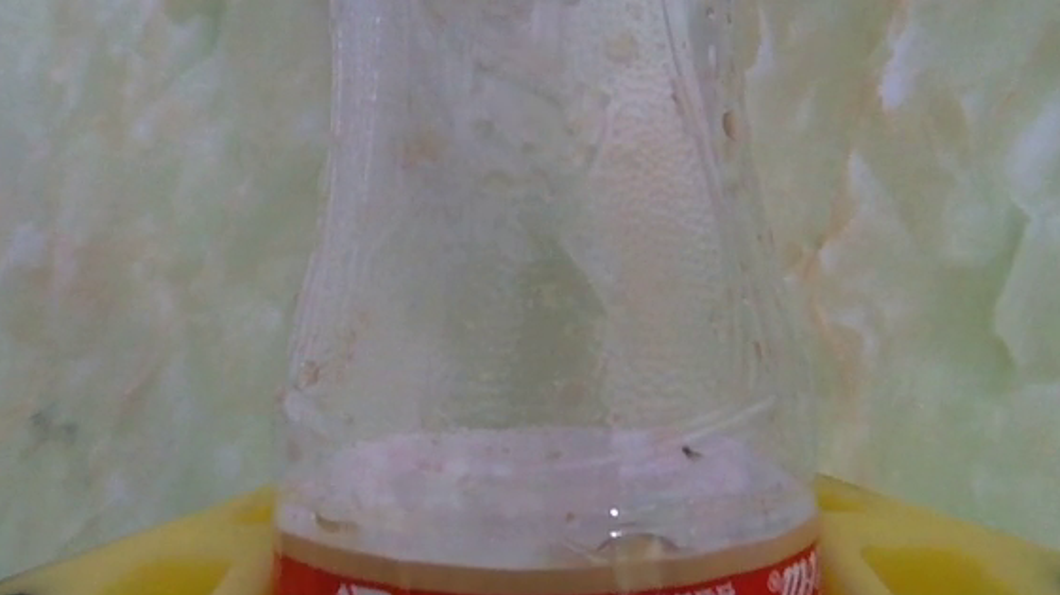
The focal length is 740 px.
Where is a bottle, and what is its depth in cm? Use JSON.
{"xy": [550, 399], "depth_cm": 6.9}
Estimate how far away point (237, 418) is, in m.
0.17
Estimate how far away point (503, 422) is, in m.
0.07
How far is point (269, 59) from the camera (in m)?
0.18
